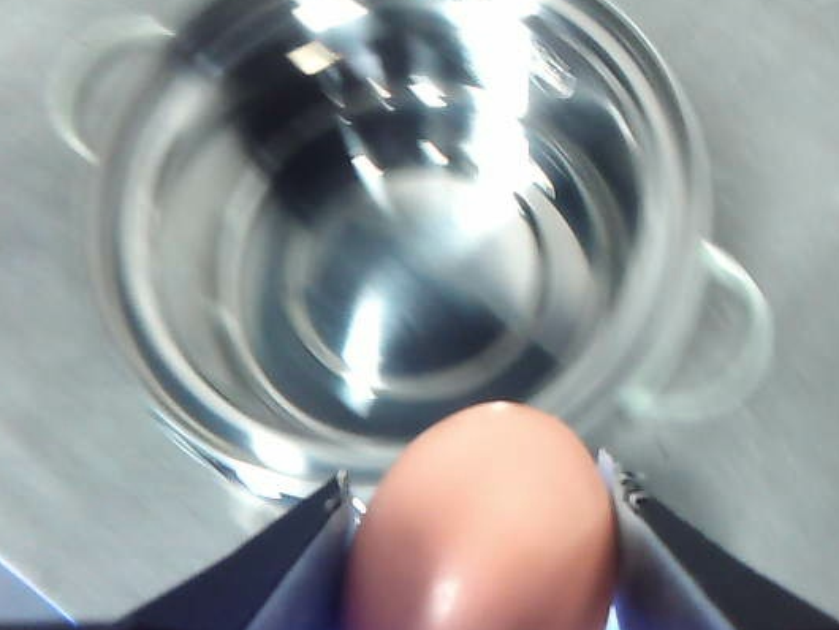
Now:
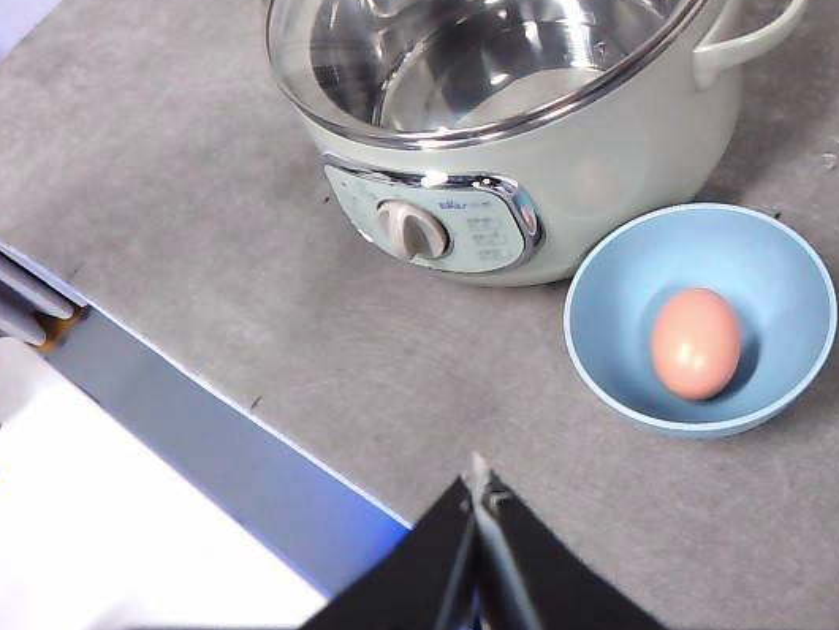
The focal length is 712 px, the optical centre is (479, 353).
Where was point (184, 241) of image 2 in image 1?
out of view
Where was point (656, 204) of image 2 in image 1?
hidden
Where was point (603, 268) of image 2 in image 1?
hidden
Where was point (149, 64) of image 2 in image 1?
out of view
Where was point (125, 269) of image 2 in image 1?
out of view
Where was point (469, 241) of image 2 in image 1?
hidden
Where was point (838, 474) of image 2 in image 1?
out of view
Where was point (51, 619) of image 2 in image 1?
out of view
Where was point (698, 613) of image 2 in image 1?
out of view
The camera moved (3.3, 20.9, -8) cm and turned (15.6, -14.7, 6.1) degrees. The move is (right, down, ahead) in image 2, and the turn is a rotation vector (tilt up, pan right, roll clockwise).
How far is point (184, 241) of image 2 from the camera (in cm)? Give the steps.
In image 1: out of view, so can't triangulate
Depth ≈ 53.0 cm
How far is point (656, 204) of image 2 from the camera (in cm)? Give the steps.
In image 1: hidden, so can't triangulate
Depth ≈ 37.1 cm
